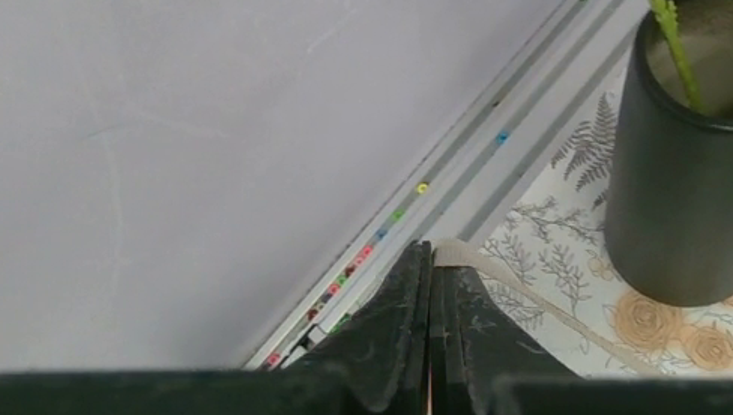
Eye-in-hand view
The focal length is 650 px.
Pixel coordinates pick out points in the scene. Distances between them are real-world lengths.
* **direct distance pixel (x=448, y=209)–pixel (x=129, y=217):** 22.9 cm.
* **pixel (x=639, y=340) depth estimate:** 39.3 cm.
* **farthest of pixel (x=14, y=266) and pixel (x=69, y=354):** Pixel (x=69, y=354).
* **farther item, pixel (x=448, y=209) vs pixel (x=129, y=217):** Pixel (x=448, y=209).
